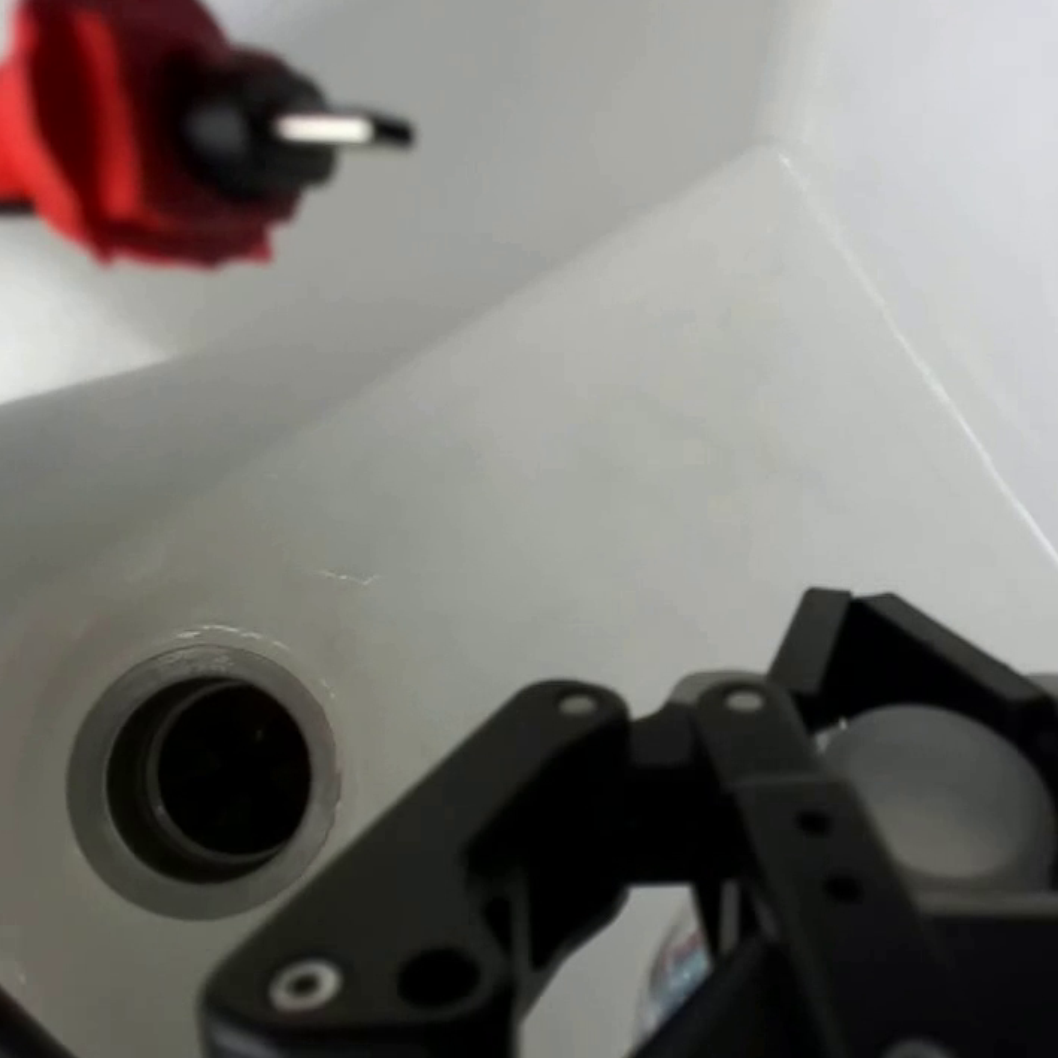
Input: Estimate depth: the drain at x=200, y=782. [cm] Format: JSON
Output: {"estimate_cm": 46.4}
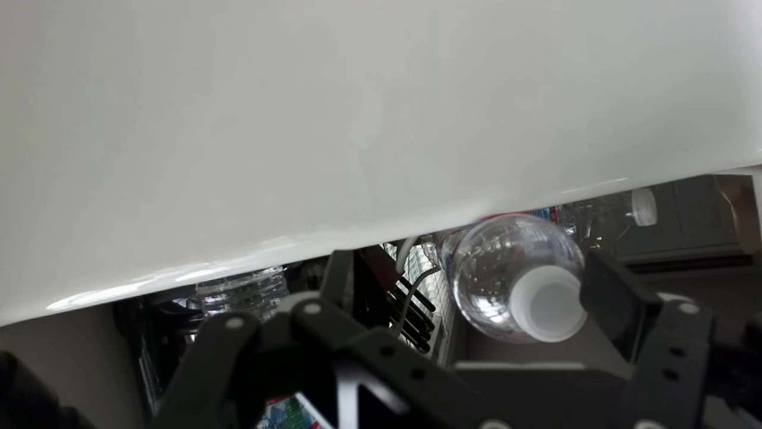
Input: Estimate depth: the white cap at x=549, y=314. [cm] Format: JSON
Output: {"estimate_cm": 16.6}
